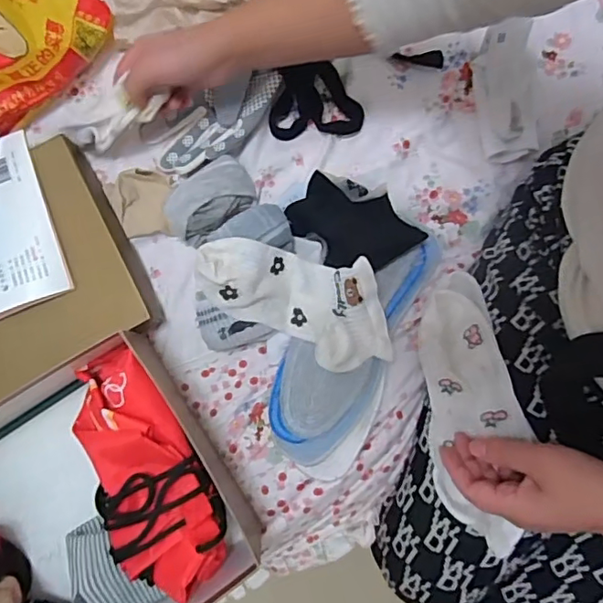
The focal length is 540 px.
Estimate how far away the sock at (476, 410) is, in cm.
47.2
